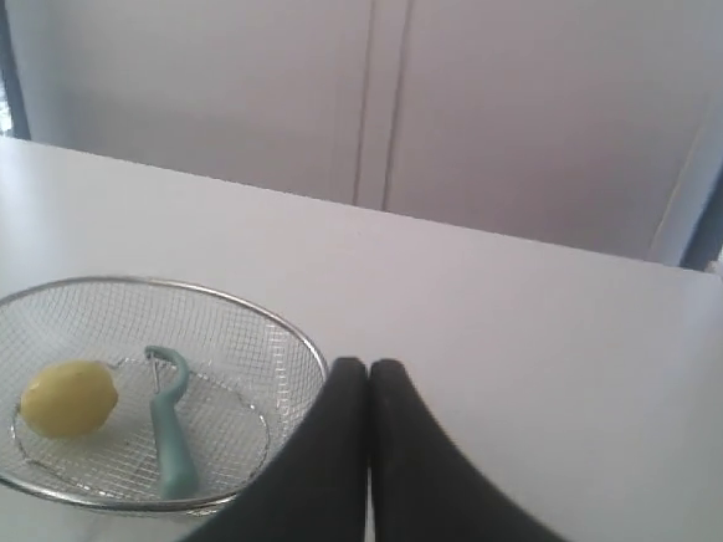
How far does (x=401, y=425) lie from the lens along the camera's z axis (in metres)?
0.091

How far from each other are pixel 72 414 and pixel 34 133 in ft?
3.845

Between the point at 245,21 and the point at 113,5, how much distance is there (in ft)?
0.897

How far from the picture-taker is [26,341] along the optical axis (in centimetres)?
55.1

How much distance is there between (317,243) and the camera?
75.8cm

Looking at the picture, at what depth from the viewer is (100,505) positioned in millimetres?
391

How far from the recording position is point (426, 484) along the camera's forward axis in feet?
0.250

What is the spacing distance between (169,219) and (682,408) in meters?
0.609

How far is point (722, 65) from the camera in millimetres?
1011

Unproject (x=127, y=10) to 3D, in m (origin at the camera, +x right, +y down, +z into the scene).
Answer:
(-0.461, -0.513, 1.196)

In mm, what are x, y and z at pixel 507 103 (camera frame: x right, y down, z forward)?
(274, -314, 1137)

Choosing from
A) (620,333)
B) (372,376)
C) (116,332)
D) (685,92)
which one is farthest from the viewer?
(685,92)

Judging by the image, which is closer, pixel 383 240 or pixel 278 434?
pixel 278 434

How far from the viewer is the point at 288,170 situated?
132.7 cm

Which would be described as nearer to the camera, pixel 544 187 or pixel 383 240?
pixel 383 240

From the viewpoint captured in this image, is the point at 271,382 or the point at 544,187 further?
the point at 544,187

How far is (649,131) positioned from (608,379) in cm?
68.8

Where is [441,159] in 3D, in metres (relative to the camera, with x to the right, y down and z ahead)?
(0.164, -0.227, 1.239)

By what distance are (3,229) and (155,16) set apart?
63.5 cm

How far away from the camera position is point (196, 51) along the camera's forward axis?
1213 mm

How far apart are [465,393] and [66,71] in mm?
1171

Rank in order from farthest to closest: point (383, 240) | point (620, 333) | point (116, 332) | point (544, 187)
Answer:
point (544, 187) → point (383, 240) → point (620, 333) → point (116, 332)

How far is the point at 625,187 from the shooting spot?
117.8cm
